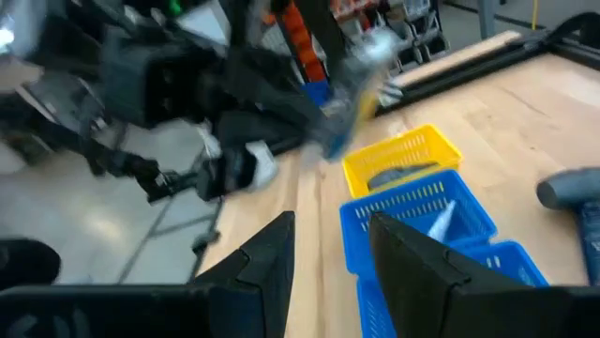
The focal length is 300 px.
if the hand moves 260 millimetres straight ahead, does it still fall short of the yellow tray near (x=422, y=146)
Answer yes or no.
yes
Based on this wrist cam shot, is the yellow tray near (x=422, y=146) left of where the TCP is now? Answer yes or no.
no
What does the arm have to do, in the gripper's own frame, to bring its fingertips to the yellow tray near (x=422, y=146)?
184 millimetres to the right, 80 millimetres down and 375 millimetres forward
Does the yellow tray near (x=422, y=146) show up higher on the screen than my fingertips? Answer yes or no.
yes
